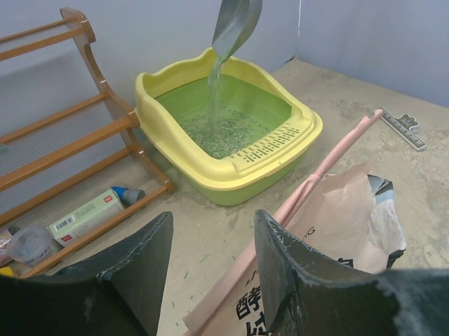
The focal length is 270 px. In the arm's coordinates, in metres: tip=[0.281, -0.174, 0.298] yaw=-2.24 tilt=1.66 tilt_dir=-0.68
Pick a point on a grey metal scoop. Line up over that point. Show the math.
Grey metal scoop: at (239, 15)
Where the gripper would land: below the image
Offset right in the image ≈ 0.031 m
Offset up in the image ≈ 0.415 m
Image right, in the arm's axes = (cos(yaw), sin(yaw)) = (cos(-2.24), sin(-2.24)) = (-0.620, -0.784)
Image up, in the arm's axes = (-sin(yaw), cos(yaw)) = (0.784, -0.620)
Move = offset right × image right + offset up × image up = 0.031 × (-0.620, -0.784) + 0.415 × (0.784, -0.620) = (0.306, -0.282) m
New position = tip + move = (0.281, -0.174) + (0.306, -0.282) = (0.587, -0.456) m
Length of the move = √(0.306² + (-0.282)²) = 0.416 m
Lined up before the move (within 0.02 m)? 0.416 ≥ 0.02, so no
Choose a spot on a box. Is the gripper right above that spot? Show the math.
Box: at (78, 223)
Where the gripper would land: below the image
Offset right in the image ≈ -0.259 m
Offset up in the image ≈ 0.175 m
Image right, in the arm's axes = (cos(yaw), sin(yaw)) = (cos(-2.24), sin(-2.24)) = (-0.620, -0.784)
Image up, in the arm's axes = (-sin(yaw), cos(yaw)) = (0.784, -0.620)
Move = offset right × image right + offset up × image up = -0.259 × (-0.620, -0.784) + 0.175 × (0.784, -0.620) = (0.298, 0.095) m
New position = tip + move = (0.281, -0.174) + (0.298, 0.095) = (0.579, -0.079) m
Length of the move = √(0.298² + 0.095²) = 0.313 m
Lined up (within 0.02 m)? 0.313 ≥ 0.02, so no
